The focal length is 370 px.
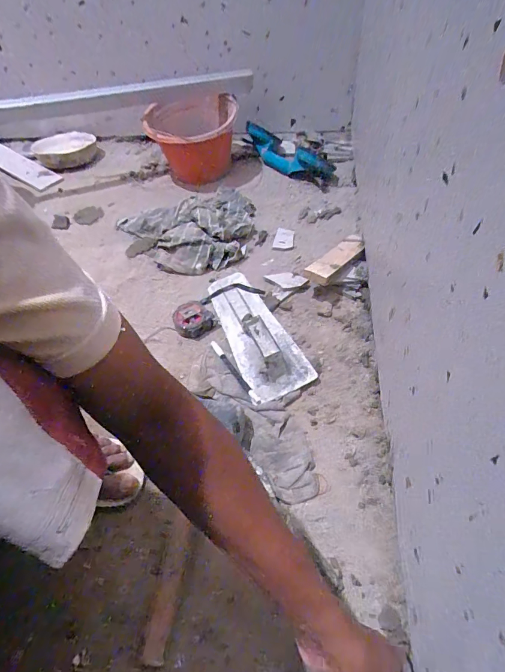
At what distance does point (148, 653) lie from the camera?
421 mm

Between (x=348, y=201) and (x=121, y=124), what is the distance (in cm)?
76.0

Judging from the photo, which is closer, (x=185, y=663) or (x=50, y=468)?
(x=50, y=468)

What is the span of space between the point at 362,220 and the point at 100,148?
35.18 inches

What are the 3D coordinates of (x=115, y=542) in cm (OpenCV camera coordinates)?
(-17.8, 26.9, 48.4)

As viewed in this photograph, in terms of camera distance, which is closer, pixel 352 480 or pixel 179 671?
pixel 179 671

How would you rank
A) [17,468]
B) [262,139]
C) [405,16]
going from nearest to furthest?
[17,468] < [405,16] < [262,139]

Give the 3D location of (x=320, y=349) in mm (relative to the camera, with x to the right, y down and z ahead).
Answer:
(120, 24, 658)

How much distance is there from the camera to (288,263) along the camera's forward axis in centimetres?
81.2

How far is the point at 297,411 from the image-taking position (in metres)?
0.592

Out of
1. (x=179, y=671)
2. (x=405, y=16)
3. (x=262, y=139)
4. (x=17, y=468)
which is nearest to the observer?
(x=17, y=468)

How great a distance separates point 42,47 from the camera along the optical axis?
1.126 metres

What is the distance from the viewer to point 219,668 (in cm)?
41.0

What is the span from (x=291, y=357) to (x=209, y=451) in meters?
0.335

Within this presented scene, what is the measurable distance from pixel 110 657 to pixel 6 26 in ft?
5.068

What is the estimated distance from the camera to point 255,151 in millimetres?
1159

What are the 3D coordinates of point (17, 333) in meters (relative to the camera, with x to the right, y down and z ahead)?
(-0.119, -0.001, 0.189)

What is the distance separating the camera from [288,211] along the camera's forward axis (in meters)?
0.977

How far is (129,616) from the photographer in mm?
443

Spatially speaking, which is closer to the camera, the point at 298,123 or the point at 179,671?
the point at 179,671

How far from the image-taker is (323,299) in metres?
0.728

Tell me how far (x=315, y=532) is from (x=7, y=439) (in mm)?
421

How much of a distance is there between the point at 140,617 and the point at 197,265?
2.004ft
